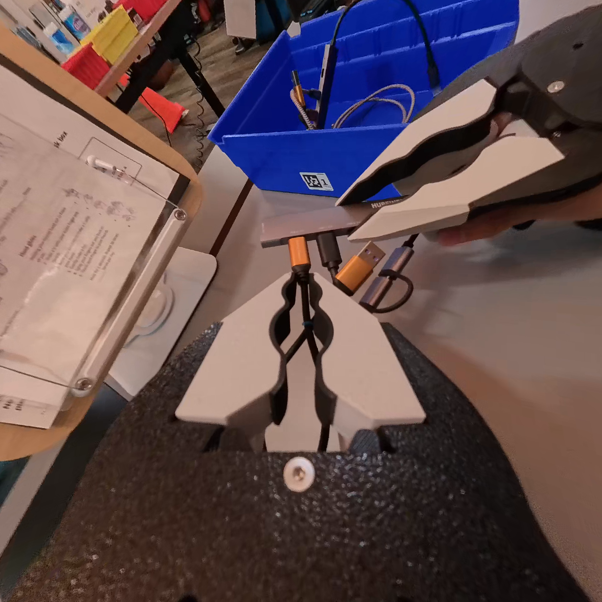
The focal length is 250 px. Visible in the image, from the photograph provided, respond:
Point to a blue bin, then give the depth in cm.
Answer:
(277, 153), 29.9 cm

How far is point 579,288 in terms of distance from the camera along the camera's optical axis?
191mm

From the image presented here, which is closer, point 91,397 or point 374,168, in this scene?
point 374,168

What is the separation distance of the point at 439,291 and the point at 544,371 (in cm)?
9.2

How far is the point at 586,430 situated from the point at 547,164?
0.167m

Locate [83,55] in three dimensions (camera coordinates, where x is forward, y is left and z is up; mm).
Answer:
(1172, 1009, 1137)

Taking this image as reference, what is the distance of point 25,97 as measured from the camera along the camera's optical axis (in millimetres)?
230

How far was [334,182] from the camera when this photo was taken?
304 millimetres

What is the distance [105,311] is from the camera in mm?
244

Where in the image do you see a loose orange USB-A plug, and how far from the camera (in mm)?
(358,265), 142 mm

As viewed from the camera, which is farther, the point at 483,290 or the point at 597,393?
the point at 483,290

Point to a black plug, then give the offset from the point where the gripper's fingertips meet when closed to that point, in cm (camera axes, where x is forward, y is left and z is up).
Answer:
[329, 250], offset (0.0, -1.7, 1.6)

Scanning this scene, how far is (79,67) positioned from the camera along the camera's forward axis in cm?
116.5

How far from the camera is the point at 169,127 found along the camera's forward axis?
106.28 inches

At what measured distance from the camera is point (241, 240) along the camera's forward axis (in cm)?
38.5

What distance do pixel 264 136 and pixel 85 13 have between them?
2.260 m

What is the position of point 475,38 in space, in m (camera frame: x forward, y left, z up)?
(0.275, -0.189, 0.286)

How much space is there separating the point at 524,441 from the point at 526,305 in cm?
10.0

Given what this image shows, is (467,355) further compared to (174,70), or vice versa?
(174,70)

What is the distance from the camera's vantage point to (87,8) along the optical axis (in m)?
1.465

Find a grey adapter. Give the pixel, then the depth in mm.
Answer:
[389, 277], 151 mm

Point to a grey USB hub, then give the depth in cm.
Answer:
(309,223), 16.0 cm
